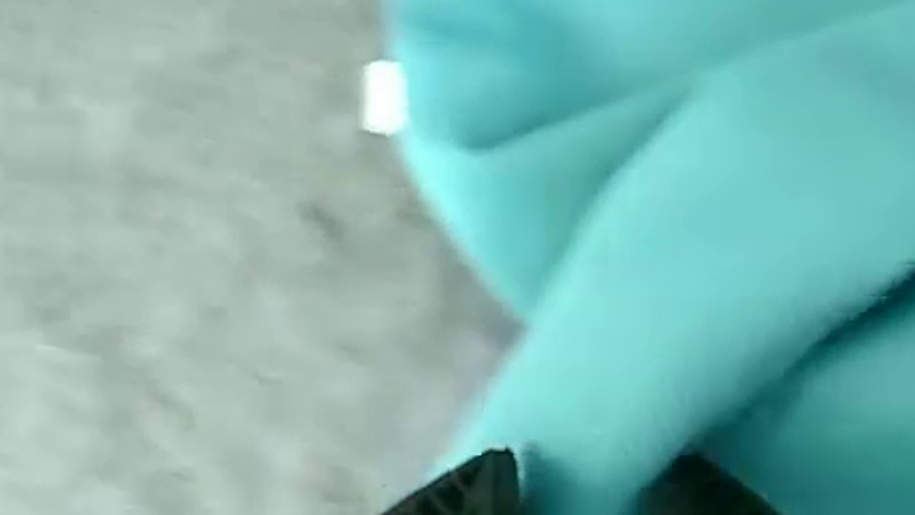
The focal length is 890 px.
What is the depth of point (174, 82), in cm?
20.1
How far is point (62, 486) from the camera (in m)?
0.217
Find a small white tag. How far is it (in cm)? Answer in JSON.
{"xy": [384, 98], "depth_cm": 18.6}
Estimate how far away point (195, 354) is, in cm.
20.3
